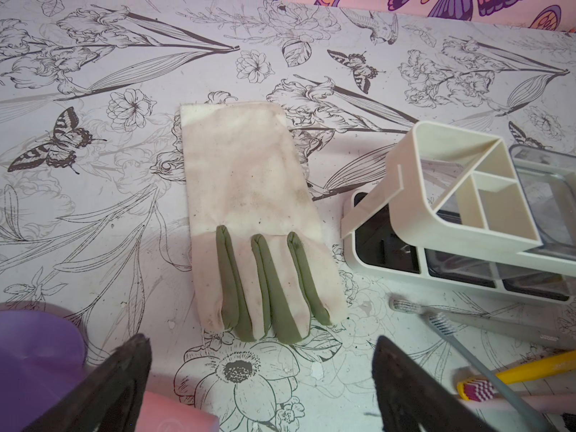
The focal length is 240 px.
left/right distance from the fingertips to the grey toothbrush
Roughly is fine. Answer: 19cm right
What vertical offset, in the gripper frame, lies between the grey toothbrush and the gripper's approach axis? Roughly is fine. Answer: 12cm down
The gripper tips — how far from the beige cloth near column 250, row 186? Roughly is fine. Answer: about 17cm
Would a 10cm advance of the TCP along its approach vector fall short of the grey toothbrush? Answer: no
